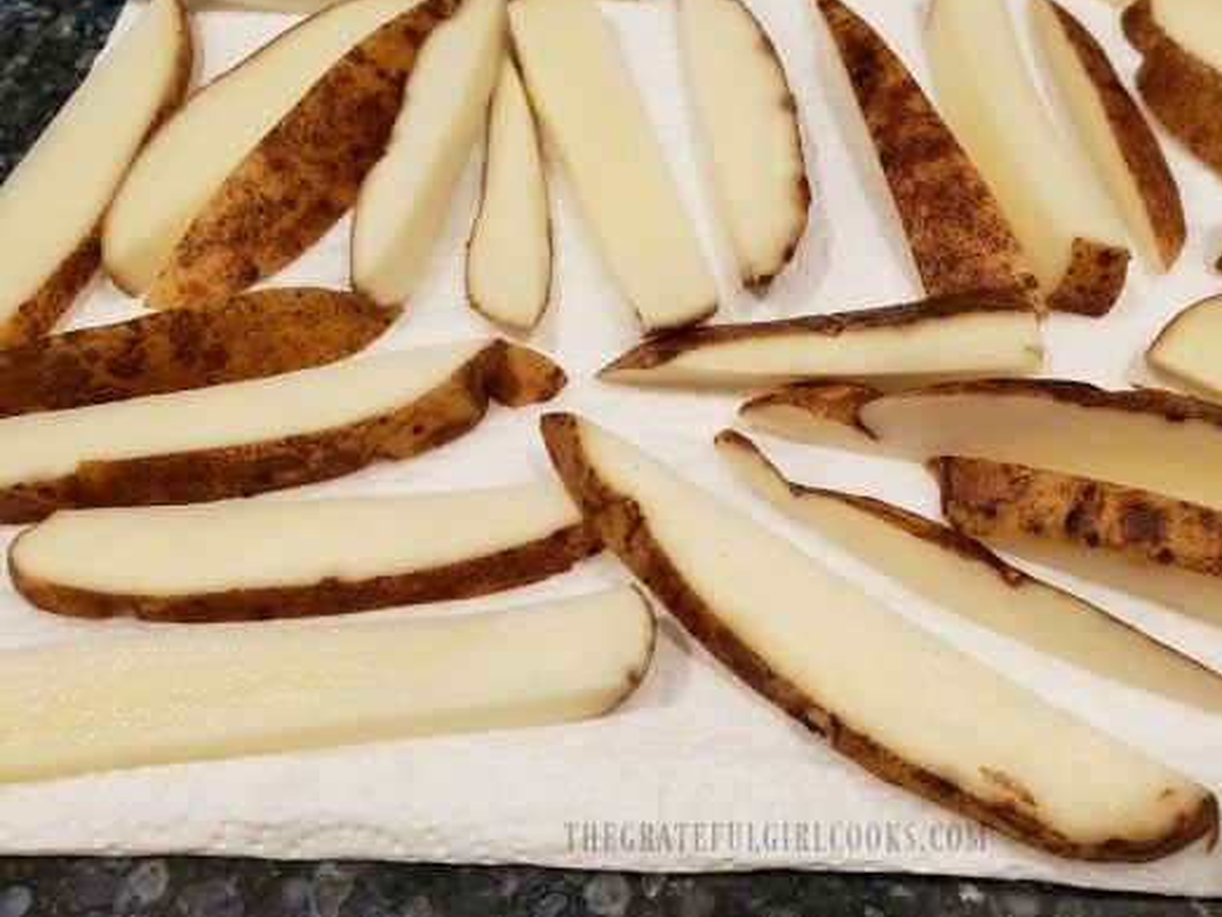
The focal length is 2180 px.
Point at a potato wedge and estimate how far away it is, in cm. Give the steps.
Location: (894, 668)
Edge pixels: (541, 424), (1166, 852)
Size in pixels = sqrt((1166 - 541)^2 + (852 - 424)^2) = 758 px
Real size ≈ 10.8 cm
Distance = focal length * real size / size in pixels = 2180 * 10.8 / 758 = 31.1 cm
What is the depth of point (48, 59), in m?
0.423
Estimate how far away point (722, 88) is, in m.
0.395
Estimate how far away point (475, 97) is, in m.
0.390
